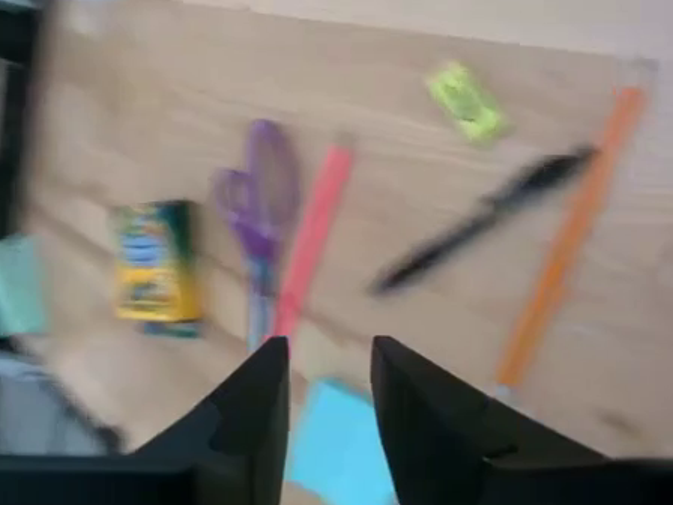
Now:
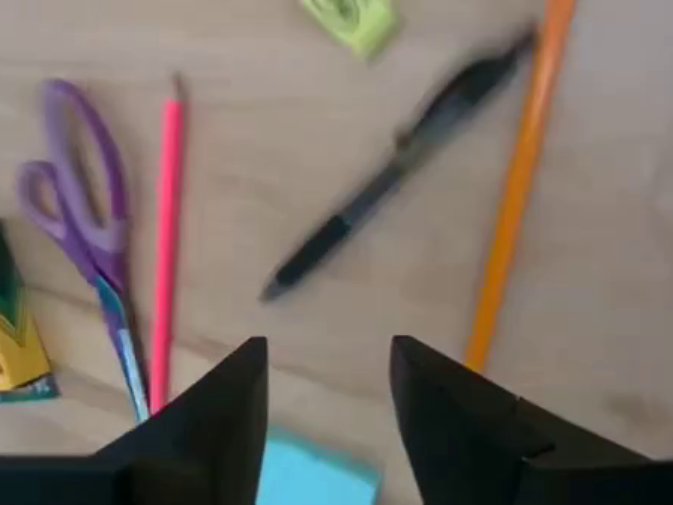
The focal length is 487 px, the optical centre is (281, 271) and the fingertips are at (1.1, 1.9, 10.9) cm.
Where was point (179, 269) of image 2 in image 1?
[321, 262]
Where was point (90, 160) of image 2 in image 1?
[271, 176]
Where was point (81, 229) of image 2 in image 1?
[252, 221]
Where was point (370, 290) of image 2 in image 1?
[448, 303]
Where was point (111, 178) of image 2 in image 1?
[288, 190]
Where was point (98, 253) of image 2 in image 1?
[260, 239]
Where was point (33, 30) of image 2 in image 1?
[257, 85]
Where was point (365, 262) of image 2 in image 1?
[449, 283]
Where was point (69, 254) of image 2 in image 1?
[235, 237]
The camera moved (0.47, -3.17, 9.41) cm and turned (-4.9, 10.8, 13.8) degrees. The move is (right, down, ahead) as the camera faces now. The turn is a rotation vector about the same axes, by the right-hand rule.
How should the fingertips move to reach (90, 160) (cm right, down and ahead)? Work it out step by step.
Match in image 1: (271, 176)
Lens distortion: small
Corrected for the turn = (271, 176) rotated by (4.9, -10.8, -13.8) degrees = (148, 146)
Parallax in x = 148 − 90 = 58 px
Pixels from centre = 148 − 281 = -133 px
Depth = (focal length × move right − pixels from centre × move ahead) / parallax = (487 × 0.47 − (-133) × 9.41) / 58 = (228.89 − (-1251.53)) / 58 = 1480.42 / 58 = 25.5 cm
Right of the camera = (x − centre x) × depth / focal length = (90 − 281) × 25.5 / 487 = -10.0 cm
Down from the camera = (y − centre y) × depth / focal length = (160 − 271) × 25.5 / 487 = -5.8 cm
From the fingertips = (right, down, depth) − fingertips = (-10.0, -5.8, 25.5) − (1.1, 1.9, 10.9) = (-11.1, -7.7, 14.6) cm
Between the fingers? no
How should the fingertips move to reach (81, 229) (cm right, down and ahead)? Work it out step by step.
Match in image 1: (252, 221)
Lens distortion: small
Corrected for the turn = (252, 221) rotated by (4.9, -10.8, -13.8) degrees = (141, 197)
Parallax in x = 141 − 81 = 60 px
Pixels from centre = 141 − 281 = -140 px
Depth = (focal length × move right − pixels from centre × move ahead) / parallax = (487 × 0.47 − (-140) × 9.41) / 60 = (228.89 − (-1317.4)) / 60 = 1546.29 / 60 = 25.8 cm
Right of the camera = (x − centre x) × depth / focal length = (81 − 281) × 25.8 / 487 = -10.6 cm
Down from the camera = (y − centre y) × depth / focal length = (229 − 271) × 25.8 / 487 = -2.2 cm
From the fingertips = (right, down, depth) − fingertips = (-10.6, -2.2, 25.8) − (1.1, 1.9, 10.9) = (-11.7, -4.1, 14.9) cm
Between the fingers? no
